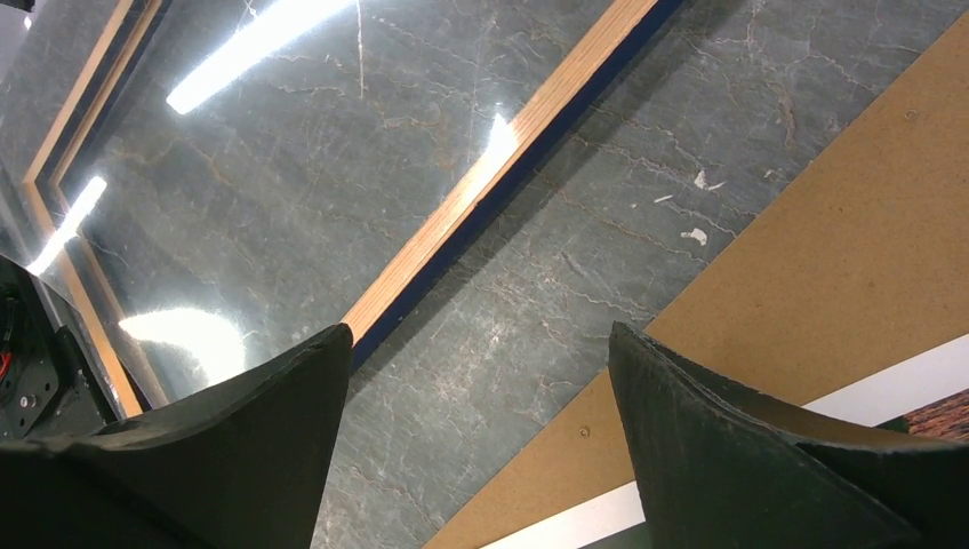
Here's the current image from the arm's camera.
[request] How much lateral travel brings the tool tip in line with the white strip at (910, 386)? Use cm. Round it. Answer in JSON. Use signs: + is right.
[reply] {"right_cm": 16}
